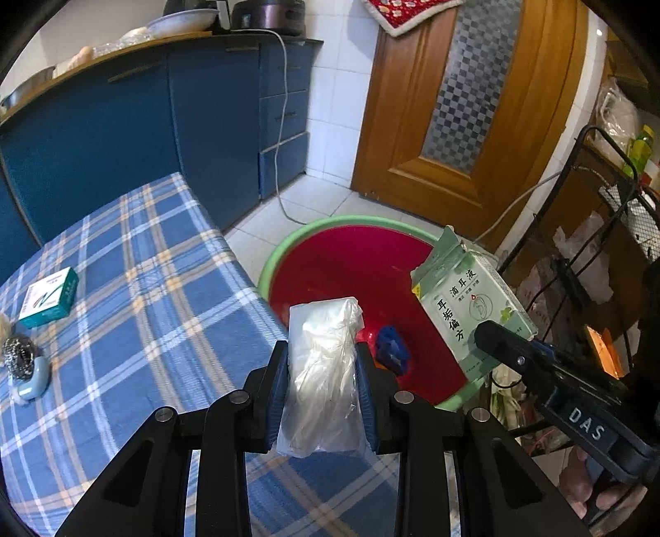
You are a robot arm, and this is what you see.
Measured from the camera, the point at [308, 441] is 9.2 centimetres away.
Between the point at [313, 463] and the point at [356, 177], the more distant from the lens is the point at [356, 177].
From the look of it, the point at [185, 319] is 16.7 centimetres from the camera.
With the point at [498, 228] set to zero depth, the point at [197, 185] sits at -31.7 centimetres.
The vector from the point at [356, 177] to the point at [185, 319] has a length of 119.4 centimetres.
